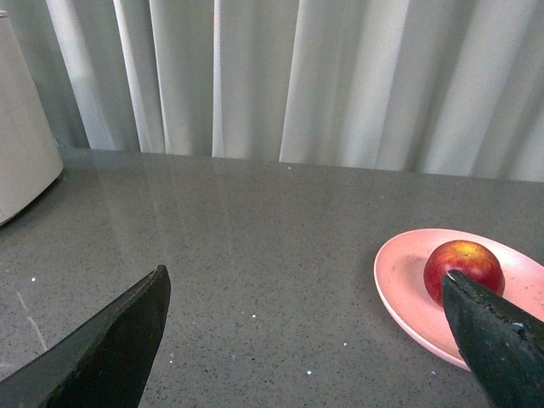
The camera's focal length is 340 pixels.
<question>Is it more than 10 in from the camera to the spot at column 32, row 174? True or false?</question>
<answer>True.</answer>
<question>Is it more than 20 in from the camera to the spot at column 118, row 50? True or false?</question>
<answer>True.</answer>
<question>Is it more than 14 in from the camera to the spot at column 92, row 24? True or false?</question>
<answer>True.</answer>
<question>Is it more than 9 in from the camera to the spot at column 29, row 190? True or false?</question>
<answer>True.</answer>
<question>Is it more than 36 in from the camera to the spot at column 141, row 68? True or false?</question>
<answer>False.</answer>
